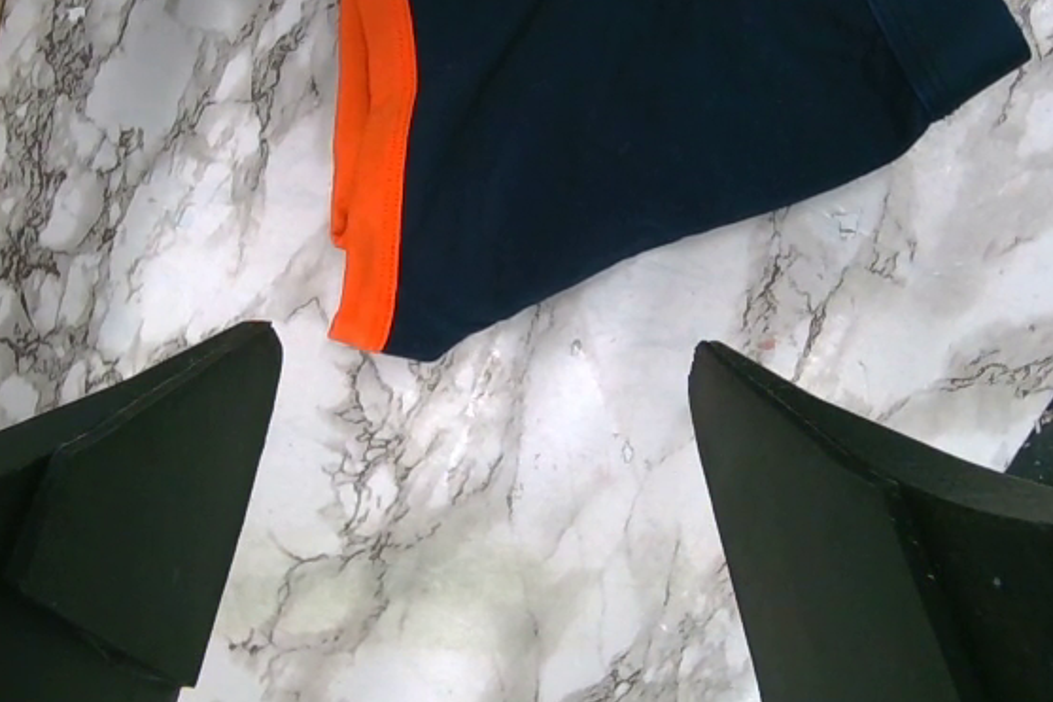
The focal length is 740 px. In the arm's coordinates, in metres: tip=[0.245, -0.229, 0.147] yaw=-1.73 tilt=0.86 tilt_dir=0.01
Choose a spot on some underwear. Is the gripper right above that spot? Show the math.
Underwear: pixel (634, 31)
Where the gripper would land: (553, 307)
Error right in the picture ≈ 0.031 m
Error up in the picture ≈ 0.097 m
Picture right, in the arm's axes = (cos(yaw), sin(yaw)) = (cos(-1.73), sin(-1.73)) = (-0.159, -0.987)
Picture up, in the arm's axes = (-sin(yaw), cos(yaw)) = (0.987, -0.159)
Move = error right × picture right + error up × picture up = 0.031 × (-0.159, -0.987) + 0.097 × (0.987, -0.159) = (0.091, -0.046) m
Target = tip + move = (0.245, -0.229) + (0.091, -0.046) = (0.336, -0.275) m
Distance to move = √(0.091² + (-0.046)²) = 0.102 m
Lined up (within 0.02 m)? 0.102 ≥ 0.02, so no
